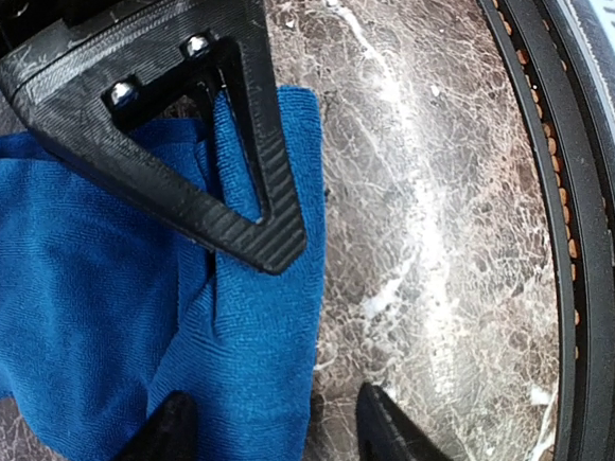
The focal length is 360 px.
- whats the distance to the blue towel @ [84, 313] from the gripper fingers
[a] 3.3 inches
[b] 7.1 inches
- [a] 3.3 inches
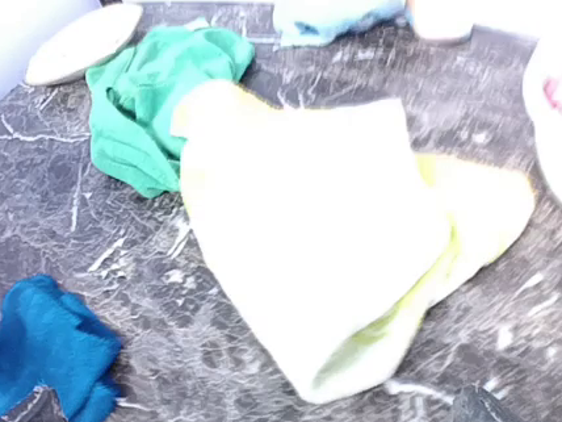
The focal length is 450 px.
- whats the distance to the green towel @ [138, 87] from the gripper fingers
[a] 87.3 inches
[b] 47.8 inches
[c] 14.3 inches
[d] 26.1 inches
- [c] 14.3 inches
